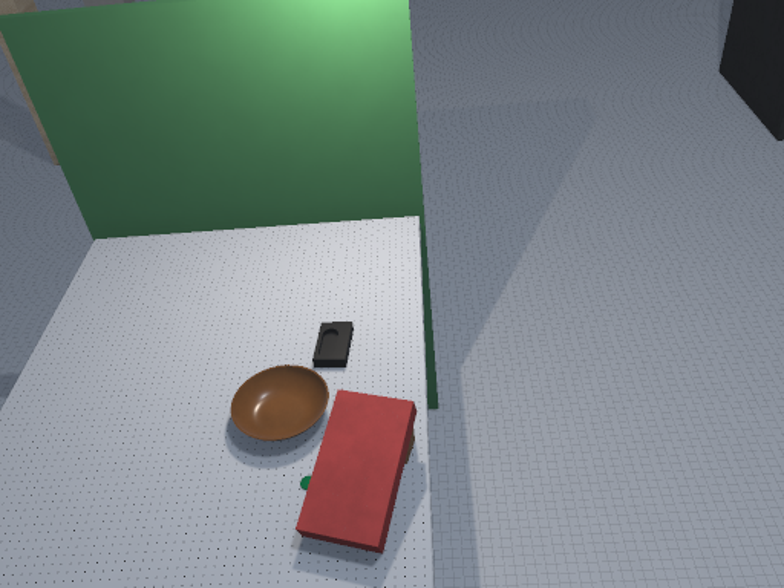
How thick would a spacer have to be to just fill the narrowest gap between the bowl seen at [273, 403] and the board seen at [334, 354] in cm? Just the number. 3.2
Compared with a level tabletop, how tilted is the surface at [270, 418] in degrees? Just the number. 0
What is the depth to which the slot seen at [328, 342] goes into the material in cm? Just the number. 0.9
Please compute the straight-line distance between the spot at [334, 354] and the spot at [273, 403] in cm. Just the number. 12.2
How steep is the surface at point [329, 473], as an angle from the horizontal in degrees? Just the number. 17
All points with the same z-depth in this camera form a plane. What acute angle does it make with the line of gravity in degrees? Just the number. 40
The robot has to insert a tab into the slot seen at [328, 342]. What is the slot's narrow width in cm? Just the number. 2.6
